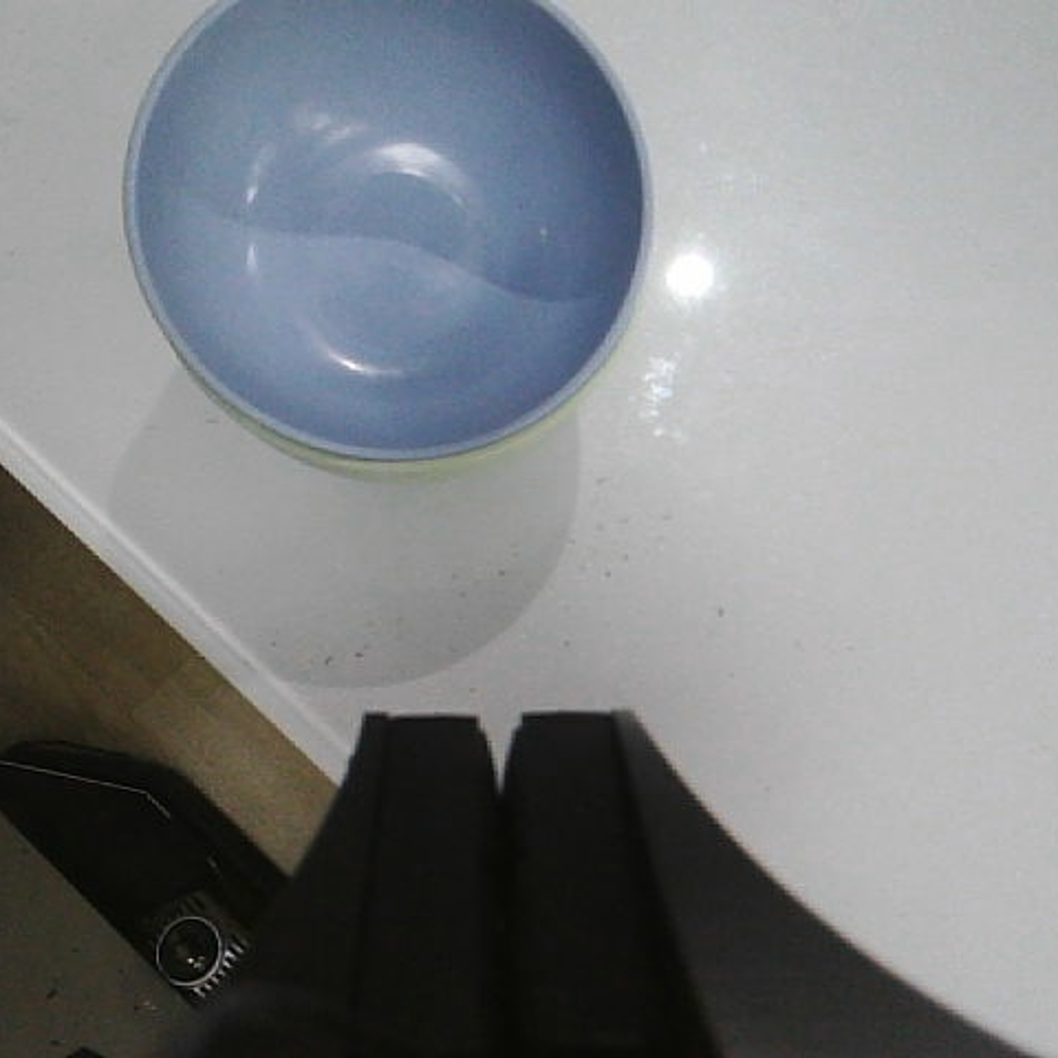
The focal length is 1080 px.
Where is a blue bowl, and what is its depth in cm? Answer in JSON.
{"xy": [386, 192], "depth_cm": 33.7}
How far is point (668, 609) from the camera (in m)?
0.32
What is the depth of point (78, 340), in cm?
34.8
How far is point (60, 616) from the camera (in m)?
1.02
